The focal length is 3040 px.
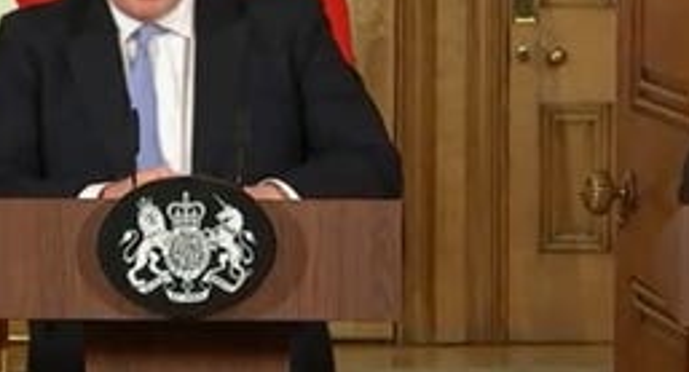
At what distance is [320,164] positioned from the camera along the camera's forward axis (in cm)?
430

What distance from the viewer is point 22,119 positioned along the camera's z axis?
4.36 m

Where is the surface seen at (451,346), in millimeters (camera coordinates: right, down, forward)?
(324, 488, 9278)

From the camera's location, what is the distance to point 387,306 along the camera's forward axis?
150 inches

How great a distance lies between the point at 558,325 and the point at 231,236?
224 inches

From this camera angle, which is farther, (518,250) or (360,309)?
(518,250)

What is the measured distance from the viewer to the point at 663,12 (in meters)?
5.56

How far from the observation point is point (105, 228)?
3.72m

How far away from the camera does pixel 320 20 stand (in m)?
4.45

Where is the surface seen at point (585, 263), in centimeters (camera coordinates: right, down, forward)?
(73, 24, 929)

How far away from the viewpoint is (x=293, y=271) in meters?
3.80

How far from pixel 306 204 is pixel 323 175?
48cm

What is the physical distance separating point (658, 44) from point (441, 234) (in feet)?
12.0

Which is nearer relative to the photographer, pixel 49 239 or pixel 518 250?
pixel 49 239

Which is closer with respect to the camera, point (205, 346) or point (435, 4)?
point (205, 346)

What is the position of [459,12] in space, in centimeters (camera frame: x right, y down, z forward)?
(35, -52, 917)

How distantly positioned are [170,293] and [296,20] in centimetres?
78

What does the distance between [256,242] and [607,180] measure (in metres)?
1.99

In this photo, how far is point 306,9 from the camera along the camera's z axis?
444 cm

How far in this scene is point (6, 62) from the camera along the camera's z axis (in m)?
4.39

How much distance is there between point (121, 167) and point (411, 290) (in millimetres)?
4990
